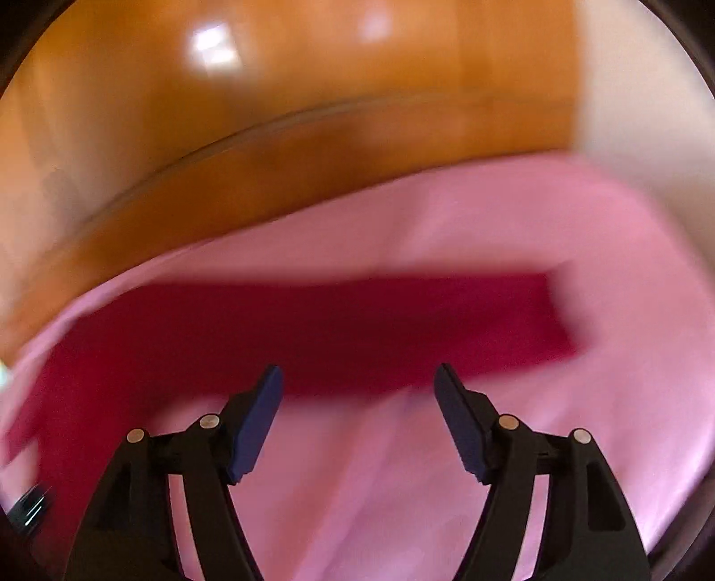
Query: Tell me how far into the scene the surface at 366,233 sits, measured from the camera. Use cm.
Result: 32.0 centimetres
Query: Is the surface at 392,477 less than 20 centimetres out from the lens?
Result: Yep
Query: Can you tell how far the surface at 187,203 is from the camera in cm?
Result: 36.6 centimetres
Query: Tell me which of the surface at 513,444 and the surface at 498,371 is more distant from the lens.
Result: The surface at 498,371
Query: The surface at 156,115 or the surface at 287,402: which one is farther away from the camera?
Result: The surface at 156,115
